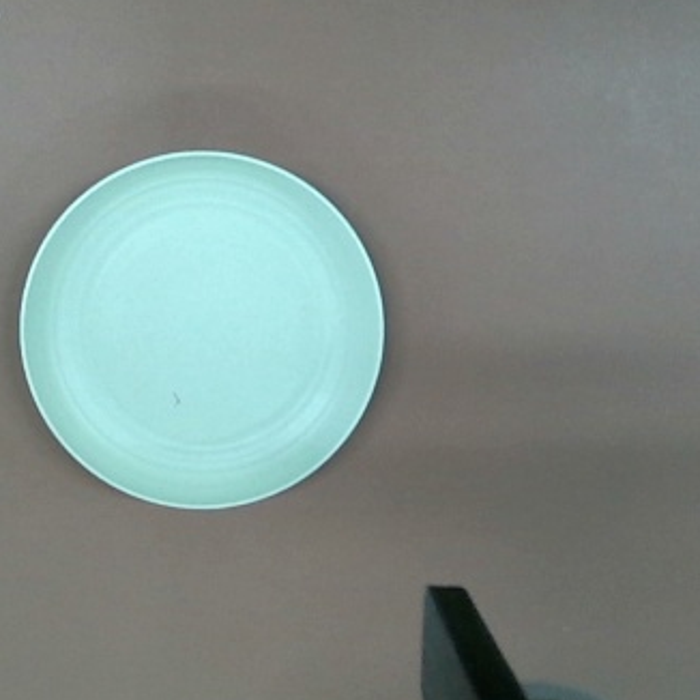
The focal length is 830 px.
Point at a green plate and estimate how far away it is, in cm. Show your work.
Position in the image: (205, 310)
Opposite edges: (20, 330), (383, 330)
Size in the image = 383 - 20 = 363 px
True size ≈ 22.5 cm
Distance = focal length * true size / size in the image = 830 * 22.5 / 363 = 51.4 cm
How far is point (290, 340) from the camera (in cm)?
53.3
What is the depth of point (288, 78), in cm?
52.1
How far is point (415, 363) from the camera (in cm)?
54.4
